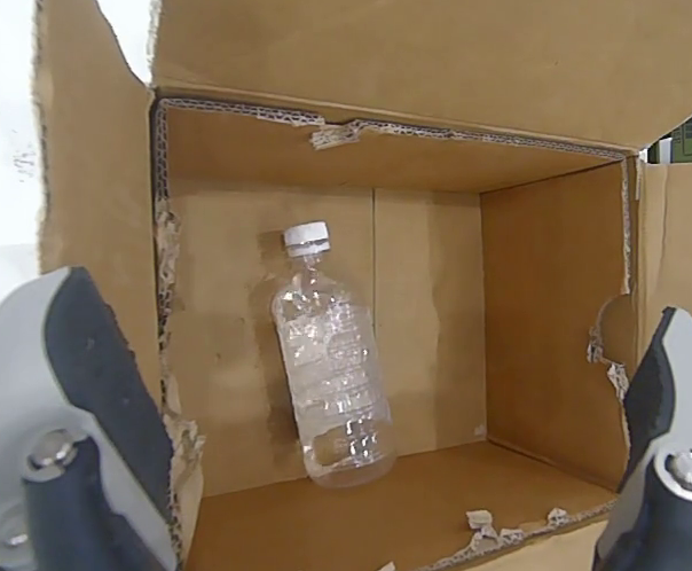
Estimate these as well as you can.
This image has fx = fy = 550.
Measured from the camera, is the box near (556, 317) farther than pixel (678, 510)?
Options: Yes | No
Yes
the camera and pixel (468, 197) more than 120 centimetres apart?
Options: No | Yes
No
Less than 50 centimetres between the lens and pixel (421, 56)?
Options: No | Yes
Yes
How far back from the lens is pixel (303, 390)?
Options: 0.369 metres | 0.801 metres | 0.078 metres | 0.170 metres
0.369 metres
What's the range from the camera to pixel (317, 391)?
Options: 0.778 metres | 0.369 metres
0.369 metres
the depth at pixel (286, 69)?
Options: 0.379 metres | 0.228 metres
0.228 metres
